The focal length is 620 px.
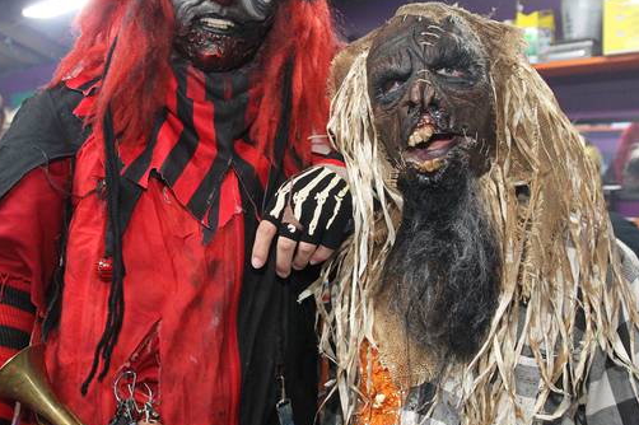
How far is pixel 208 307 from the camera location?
3.54 feet

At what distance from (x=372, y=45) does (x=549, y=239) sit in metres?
0.50

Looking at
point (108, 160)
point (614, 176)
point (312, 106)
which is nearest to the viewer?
point (108, 160)

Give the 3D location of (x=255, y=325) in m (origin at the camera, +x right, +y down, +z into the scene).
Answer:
(-0.12, 0.21, 1.14)

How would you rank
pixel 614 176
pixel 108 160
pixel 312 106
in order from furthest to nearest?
pixel 614 176, pixel 312 106, pixel 108 160

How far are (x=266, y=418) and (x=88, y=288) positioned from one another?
394mm

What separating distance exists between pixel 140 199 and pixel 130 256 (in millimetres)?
105

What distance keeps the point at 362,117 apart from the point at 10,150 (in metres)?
0.65

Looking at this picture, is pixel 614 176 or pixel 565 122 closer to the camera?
pixel 565 122

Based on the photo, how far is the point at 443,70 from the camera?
3.70ft

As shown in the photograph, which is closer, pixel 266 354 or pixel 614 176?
pixel 266 354

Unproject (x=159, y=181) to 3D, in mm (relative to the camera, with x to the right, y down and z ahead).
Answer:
(-291, -57, 1112)

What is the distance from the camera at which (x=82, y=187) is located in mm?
1082

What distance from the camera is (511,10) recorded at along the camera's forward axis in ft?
12.2

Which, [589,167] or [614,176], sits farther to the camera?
[614,176]

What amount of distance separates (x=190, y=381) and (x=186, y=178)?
36cm

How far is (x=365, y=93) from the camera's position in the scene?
1.21 m

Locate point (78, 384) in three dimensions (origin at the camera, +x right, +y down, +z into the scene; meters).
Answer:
(-0.41, 0.29, 1.04)

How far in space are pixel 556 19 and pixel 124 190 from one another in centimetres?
322

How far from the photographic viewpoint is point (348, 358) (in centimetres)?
118

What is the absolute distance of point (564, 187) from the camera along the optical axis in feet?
3.73

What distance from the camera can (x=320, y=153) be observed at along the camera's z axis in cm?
128

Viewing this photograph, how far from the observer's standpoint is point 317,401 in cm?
127
